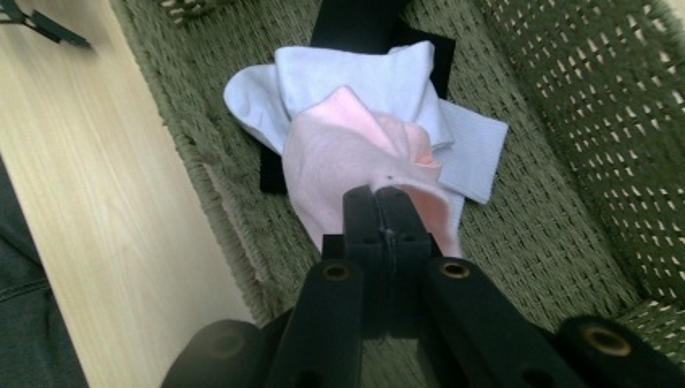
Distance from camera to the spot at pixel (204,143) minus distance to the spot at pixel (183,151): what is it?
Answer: 35 millimeters
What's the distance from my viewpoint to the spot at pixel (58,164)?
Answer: 301 millimeters
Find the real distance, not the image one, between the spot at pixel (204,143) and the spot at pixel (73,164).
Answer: 171 millimeters
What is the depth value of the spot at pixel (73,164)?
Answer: 301 millimeters
